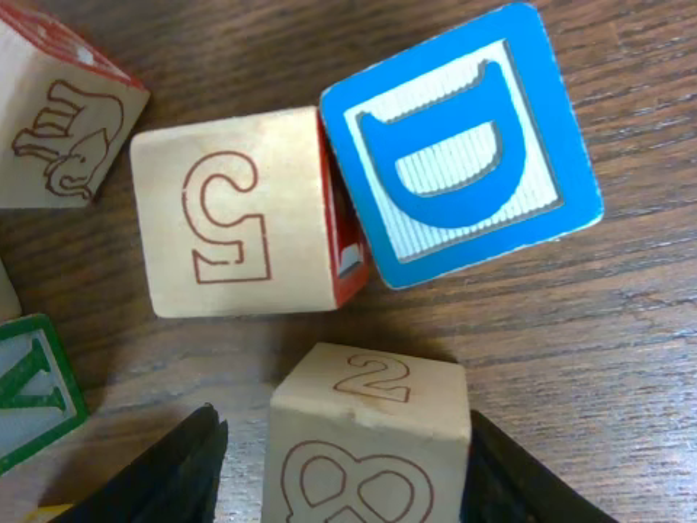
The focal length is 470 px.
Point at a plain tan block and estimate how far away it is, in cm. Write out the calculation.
Pixel: (371, 429)
Edges: (271, 431), (468, 444)
Size in the image = sqrt((468 - 271)^2 + (444 - 431)^2) = 197 px
Physical size: about 3.2 cm
Depth = focal length * physical size / size in the image = 470 * 3.2 / 197 = 7.6 cm
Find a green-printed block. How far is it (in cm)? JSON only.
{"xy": [2, 371], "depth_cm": 10.1}
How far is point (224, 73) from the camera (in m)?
0.100
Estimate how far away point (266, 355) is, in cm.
10.6
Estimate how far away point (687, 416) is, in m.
0.088
